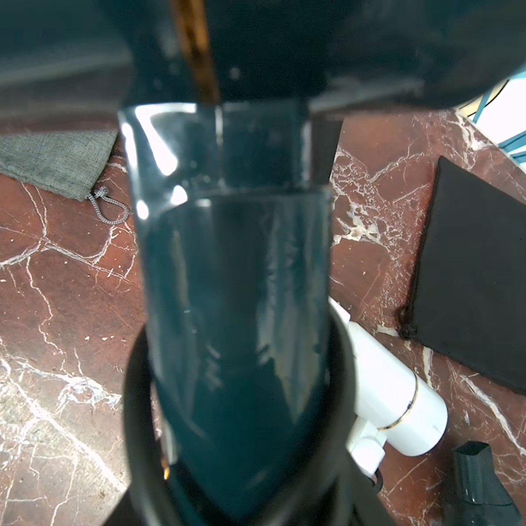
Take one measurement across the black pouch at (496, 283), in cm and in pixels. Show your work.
Actual size ≈ 24.3 cm
Edge pixels: (474, 370), (518, 201)
Apparent size = √((518 − 474)² + (370 − 201)²) = 175 px
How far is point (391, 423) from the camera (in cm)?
27.3
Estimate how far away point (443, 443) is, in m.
0.342
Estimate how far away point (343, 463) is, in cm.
6.8
